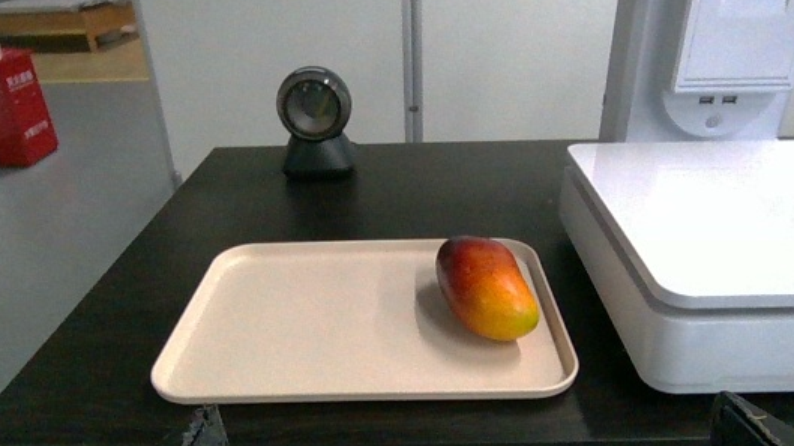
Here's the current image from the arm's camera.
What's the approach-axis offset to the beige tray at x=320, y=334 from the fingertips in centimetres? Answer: 32.0 centimetres.
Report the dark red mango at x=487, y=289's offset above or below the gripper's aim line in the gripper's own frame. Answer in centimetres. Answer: Down by 16.1 centimetres.
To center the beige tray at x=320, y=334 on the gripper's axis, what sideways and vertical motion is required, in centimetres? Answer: Left by 8.0 centimetres, then down by 21.4 centimetres.
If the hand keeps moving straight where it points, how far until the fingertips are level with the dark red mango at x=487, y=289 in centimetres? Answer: 30.1 centimetres.
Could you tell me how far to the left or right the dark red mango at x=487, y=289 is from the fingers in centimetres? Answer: Right by 4.8 centimetres.
